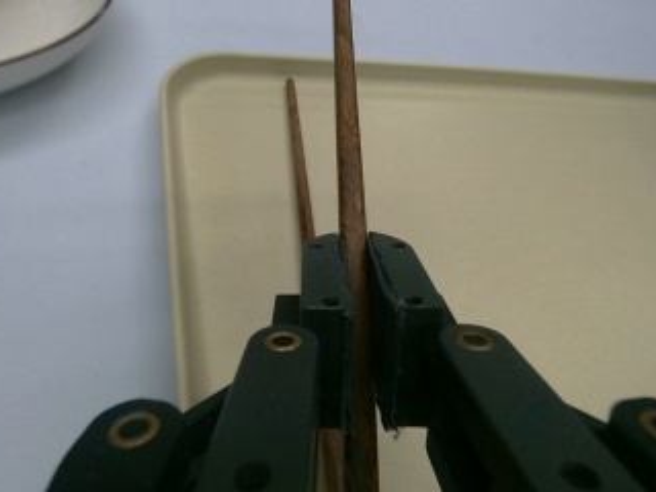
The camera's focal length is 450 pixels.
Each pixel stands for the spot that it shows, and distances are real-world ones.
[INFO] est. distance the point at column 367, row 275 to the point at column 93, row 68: 7.6 in
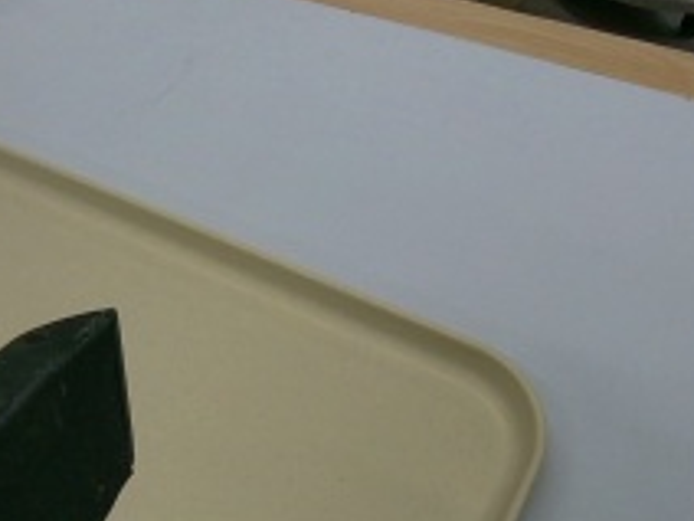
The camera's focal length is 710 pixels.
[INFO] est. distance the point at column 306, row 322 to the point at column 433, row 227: 2.8 in
